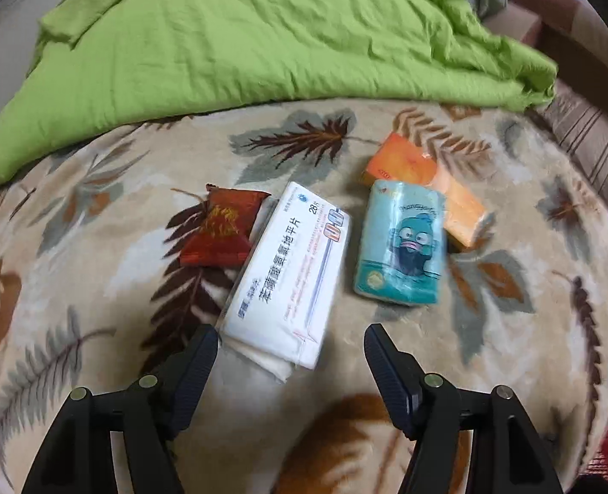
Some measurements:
Prompt: Work out whether the spot at (468, 95) or the leaf-print blanket at (506, 215) is the more distant one.
Response: The spot at (468, 95).

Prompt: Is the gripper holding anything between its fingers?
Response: No, the gripper's fingers are open and empty.

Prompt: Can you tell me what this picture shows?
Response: A black two-fingered gripper is over a leaf-patterned fabric holding a white medicine box, a small red packet, a teal pack with a cartoon character and an orange pack, with a green cloth behind them.

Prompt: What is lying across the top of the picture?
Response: A bright green cloth

